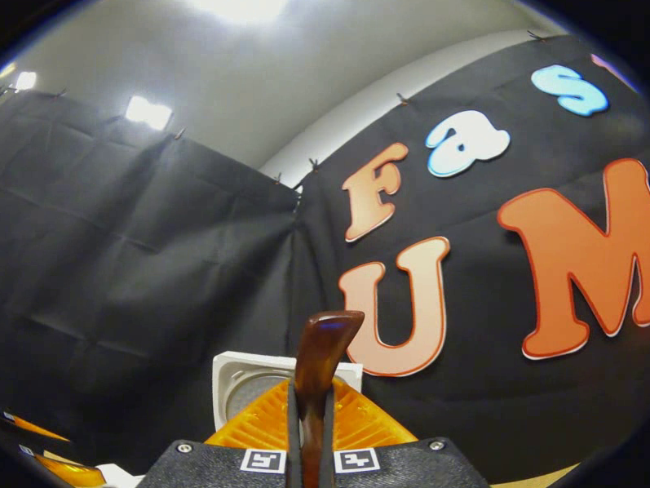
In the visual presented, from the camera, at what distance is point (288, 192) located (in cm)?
126.6

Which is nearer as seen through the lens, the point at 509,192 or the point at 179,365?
the point at 509,192

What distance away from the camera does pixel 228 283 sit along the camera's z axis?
84.7 centimetres

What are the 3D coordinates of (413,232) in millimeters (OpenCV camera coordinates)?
(199, -30, 562)

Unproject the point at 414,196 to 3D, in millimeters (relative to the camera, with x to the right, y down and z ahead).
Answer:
(222, -135, 611)

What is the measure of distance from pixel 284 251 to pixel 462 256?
0.755 metres

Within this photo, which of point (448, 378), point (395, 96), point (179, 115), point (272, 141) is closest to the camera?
point (448, 378)

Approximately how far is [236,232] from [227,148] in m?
1.625

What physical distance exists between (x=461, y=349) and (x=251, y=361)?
0.351 metres

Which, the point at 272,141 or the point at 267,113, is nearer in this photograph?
the point at 267,113

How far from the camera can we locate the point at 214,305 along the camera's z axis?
78.7cm

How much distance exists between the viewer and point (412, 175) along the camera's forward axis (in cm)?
65.7

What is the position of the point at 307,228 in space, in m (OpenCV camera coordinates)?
(-0.067, -0.072, 1.033)

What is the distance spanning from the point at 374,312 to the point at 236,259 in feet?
1.851

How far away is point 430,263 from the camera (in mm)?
488

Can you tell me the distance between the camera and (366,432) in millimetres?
75

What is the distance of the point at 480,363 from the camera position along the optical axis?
337 mm

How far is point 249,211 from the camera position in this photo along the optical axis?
1.055 m

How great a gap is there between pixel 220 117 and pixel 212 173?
1.239 metres

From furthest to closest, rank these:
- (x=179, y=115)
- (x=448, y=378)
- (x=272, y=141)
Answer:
(x=272, y=141), (x=179, y=115), (x=448, y=378)

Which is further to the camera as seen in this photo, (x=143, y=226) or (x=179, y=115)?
(x=179, y=115)

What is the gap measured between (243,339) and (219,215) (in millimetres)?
531

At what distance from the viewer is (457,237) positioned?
1.520 ft
